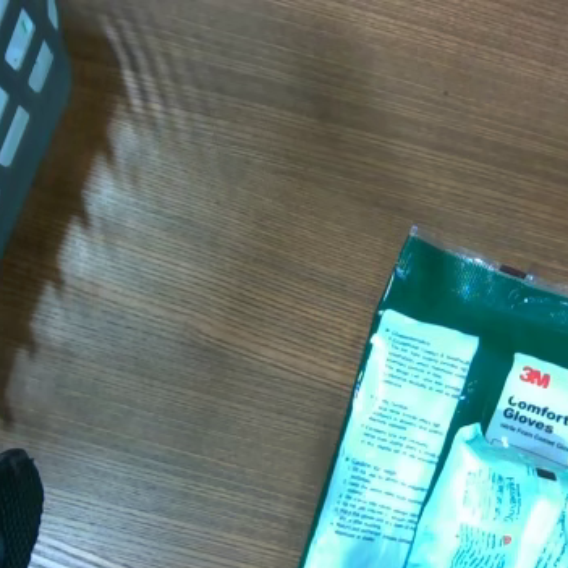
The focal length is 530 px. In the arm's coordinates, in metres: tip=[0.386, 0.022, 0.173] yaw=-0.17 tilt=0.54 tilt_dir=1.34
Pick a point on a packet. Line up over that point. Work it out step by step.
Packet: pixel (495, 361)
Where the gripper would land: (299, 385)
Error right in the picture ≈ 0.101 m
Error up in the picture ≈ 0.014 m
Picture right, in the arm's axes = (cos(yaw), sin(yaw)) = (cos(-0.17), sin(-0.17)) = (0.986, -0.169)
Picture up, in the arm's axes = (-sin(yaw), cos(yaw)) = (0.169, 0.986)
Move = error right × picture right + error up × picture up = 0.101 × (0.986, -0.169) + 0.014 × (0.169, 0.986) = (0.102, -0.003) m
Target = tip + move = (0.386, 0.022) + (0.102, -0.003) = (0.488, 0.019) m
Length of the move = √(0.102² + (-0.003)²) = 0.102 m
Lined up to begin with (within 0.02 m)? 0.102 ≥ 0.02, so no
